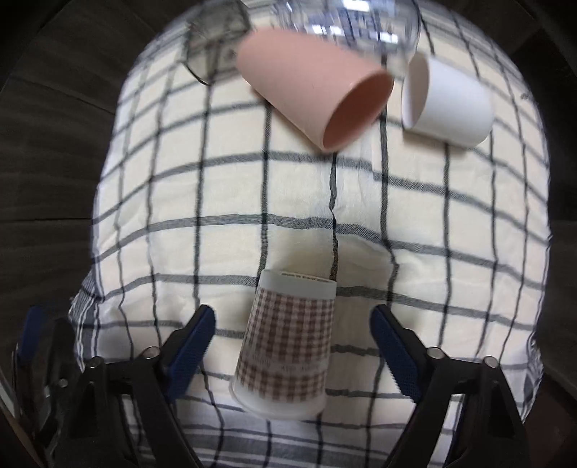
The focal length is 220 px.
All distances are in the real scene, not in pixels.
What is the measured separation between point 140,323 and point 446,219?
1.084ft

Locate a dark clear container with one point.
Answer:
(212, 50)

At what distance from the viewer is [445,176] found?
14.8 cm

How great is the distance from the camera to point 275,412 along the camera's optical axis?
110 mm

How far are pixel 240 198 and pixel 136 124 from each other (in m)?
0.18

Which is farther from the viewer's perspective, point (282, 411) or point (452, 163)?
point (452, 163)

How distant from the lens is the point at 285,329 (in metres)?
0.12

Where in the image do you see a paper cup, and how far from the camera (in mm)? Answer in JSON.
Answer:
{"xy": [288, 342], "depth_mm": 118}

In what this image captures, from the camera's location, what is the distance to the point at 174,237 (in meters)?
0.19

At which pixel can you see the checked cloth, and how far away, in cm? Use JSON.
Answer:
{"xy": [180, 234], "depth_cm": 18.7}

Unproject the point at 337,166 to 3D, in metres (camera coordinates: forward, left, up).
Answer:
(0.163, -0.036, 0.063)

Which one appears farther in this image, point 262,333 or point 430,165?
point 430,165

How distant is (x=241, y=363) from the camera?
0.13m

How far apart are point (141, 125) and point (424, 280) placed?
335 millimetres

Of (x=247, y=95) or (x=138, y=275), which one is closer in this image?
(x=247, y=95)

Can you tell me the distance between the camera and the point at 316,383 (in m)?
0.12

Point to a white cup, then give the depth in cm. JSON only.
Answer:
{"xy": [446, 104], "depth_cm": 9.4}

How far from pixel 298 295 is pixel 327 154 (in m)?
0.11

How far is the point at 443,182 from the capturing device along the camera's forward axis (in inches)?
5.88

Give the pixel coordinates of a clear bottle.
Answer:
(346, 25)

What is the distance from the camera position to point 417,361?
0.07 m

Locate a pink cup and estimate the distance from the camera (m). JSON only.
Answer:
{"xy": [317, 93], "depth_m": 0.100}

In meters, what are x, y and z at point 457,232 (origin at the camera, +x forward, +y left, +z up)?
(0.150, -0.141, 0.013)
